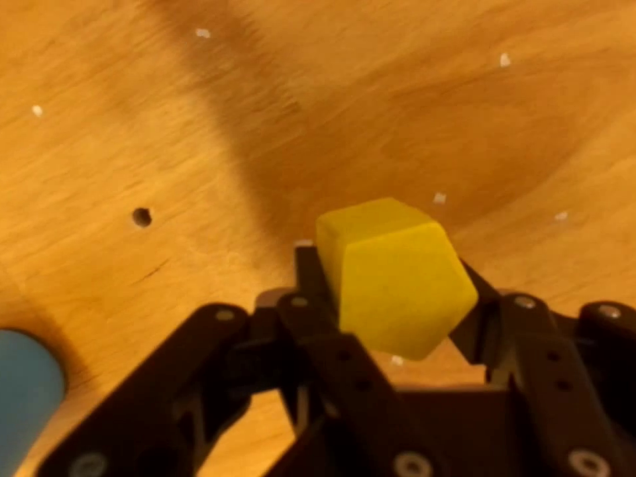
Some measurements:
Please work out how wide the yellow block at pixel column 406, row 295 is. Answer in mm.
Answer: 35 mm
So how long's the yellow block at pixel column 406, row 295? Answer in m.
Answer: 0.050 m
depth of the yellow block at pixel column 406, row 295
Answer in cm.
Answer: 13.1 cm
